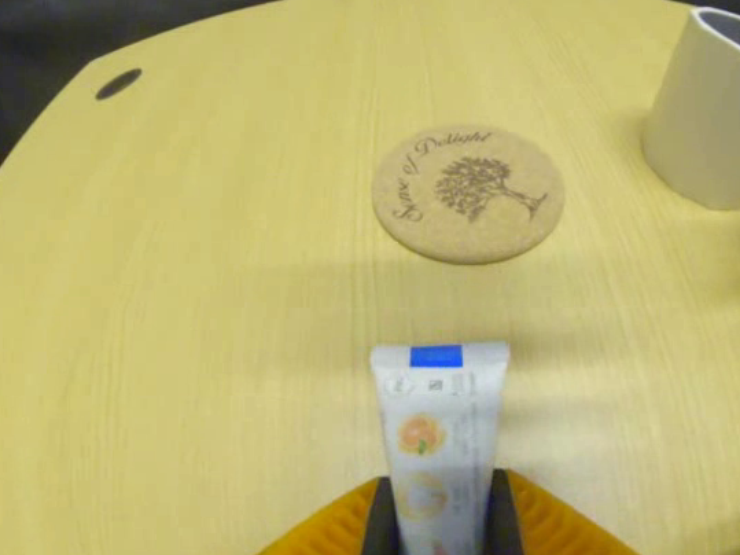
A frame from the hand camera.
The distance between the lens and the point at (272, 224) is 22.7 cm.
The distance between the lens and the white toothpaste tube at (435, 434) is 10.4 cm.
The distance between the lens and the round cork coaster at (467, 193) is 21.6 cm.
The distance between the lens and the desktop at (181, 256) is 22.7 cm.
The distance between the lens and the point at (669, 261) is 18.0 cm.
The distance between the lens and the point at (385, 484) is 12.8 cm.
